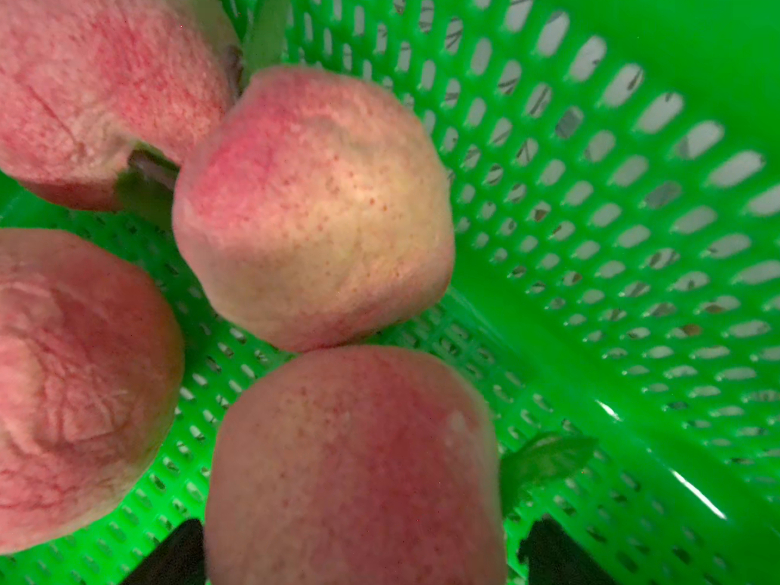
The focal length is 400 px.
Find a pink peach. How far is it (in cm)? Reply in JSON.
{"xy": [355, 508], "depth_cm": 6.9}
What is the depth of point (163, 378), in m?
0.105
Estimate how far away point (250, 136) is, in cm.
7.4
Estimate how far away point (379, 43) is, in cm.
9.7
